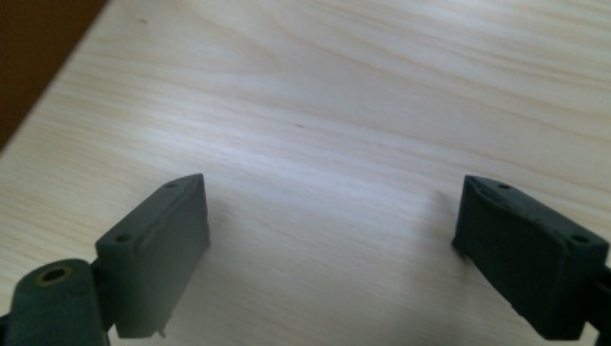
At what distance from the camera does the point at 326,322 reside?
9.5 centimetres

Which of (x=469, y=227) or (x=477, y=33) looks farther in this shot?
(x=477, y=33)

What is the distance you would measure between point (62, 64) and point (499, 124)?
0.541ft

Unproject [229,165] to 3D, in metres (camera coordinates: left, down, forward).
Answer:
(0.026, -0.003, 0.108)

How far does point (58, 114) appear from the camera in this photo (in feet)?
0.37

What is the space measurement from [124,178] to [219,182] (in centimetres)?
3.3

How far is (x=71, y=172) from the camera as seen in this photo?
10.8 centimetres

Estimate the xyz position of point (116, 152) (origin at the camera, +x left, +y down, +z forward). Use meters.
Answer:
(0.067, -0.007, 0.110)

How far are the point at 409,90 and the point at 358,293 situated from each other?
74 millimetres

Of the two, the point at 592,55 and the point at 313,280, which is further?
the point at 592,55

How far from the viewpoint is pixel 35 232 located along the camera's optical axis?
0.10 m

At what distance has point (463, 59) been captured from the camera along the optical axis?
0.393 ft

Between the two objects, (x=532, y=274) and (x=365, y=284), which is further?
(x=365, y=284)

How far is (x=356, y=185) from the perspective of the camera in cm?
10.6

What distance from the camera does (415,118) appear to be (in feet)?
0.37

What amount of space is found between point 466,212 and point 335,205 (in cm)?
4.0

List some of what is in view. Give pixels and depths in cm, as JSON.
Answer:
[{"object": "box", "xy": [33, 49], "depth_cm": 11.5}]

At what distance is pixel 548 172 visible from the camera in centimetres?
10.7
